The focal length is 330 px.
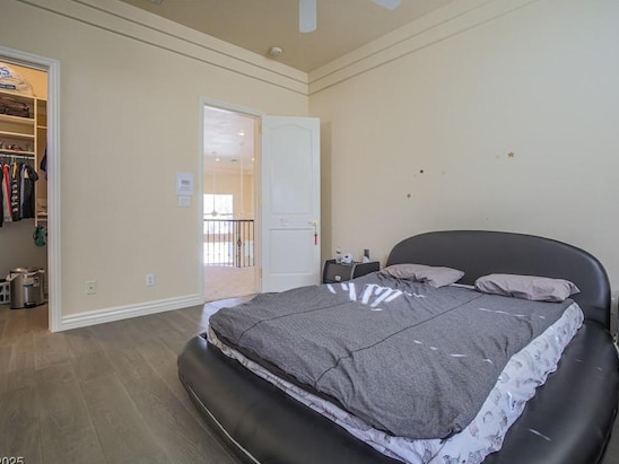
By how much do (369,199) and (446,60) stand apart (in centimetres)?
159

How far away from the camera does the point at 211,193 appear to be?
1213 centimetres

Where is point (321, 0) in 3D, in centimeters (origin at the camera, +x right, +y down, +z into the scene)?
(11, -211, 300)

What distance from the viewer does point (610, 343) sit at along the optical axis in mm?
1811

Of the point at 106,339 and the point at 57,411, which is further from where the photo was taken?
the point at 106,339

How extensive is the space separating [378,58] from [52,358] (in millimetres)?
4083

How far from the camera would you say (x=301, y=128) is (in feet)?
13.7

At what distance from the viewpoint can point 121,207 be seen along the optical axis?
328cm

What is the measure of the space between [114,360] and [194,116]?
2.58m

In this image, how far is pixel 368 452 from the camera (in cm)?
98

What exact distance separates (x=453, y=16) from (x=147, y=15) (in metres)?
2.97

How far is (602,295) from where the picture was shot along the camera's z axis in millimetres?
2142

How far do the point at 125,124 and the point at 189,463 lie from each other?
3.07m

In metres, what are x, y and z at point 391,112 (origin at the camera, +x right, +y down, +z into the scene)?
(0.91, -1.32, 3.60)

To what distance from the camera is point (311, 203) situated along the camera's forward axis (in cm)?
420

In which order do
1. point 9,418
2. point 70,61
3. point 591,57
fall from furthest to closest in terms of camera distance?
point 70,61
point 591,57
point 9,418

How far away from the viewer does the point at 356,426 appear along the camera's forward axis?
3.39ft

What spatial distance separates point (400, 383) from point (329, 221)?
341 cm

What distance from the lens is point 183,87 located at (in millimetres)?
3623

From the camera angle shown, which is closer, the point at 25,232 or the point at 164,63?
the point at 164,63

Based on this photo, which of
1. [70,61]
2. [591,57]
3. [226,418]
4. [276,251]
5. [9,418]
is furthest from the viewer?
[276,251]

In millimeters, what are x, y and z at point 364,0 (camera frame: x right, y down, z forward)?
(510, -2126, 3010)

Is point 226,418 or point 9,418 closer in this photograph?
point 226,418
